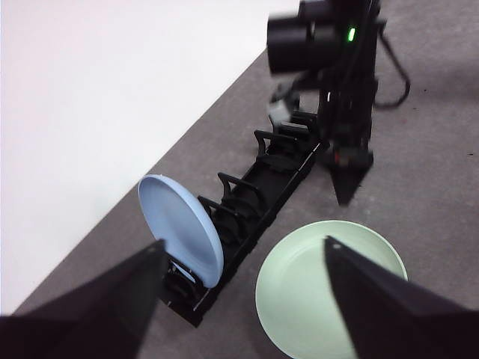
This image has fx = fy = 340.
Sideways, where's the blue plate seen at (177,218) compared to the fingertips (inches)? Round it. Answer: 4 in to the left
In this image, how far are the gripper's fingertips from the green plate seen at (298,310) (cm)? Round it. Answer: 38 cm
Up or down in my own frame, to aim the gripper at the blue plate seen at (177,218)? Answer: down
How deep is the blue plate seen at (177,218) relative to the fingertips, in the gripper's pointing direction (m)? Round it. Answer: 0.38 m
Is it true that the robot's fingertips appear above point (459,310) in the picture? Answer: yes
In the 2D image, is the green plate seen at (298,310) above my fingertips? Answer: no
